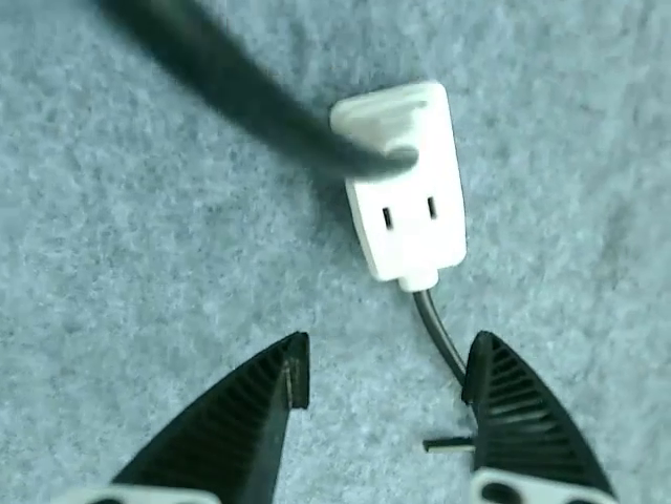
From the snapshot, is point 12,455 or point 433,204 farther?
point 12,455

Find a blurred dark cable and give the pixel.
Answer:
(232,95)

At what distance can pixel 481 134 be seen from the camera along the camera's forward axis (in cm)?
14.0

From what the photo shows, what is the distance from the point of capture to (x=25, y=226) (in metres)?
0.137

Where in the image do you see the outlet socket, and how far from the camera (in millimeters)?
[404,188], 122 millimeters

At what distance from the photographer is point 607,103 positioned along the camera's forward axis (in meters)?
0.141

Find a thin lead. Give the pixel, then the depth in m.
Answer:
(439, 331), 0.156 m

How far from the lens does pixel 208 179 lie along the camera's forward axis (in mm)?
137

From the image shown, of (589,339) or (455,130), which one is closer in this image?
(455,130)

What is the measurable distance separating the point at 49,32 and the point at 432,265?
4.64 inches

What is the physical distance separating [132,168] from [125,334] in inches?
2.08

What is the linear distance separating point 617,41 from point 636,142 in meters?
0.031

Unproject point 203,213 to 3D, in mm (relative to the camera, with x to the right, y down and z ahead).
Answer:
(-43, -12, 140)

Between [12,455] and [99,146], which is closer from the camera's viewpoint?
[99,146]

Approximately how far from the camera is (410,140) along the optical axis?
0.391 feet

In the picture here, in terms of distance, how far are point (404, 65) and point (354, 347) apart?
89mm

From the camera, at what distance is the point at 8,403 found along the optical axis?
0.506ft

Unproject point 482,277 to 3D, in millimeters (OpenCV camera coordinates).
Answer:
(44, 8, 155)

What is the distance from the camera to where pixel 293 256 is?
0.147 metres

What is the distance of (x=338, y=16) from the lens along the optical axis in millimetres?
127
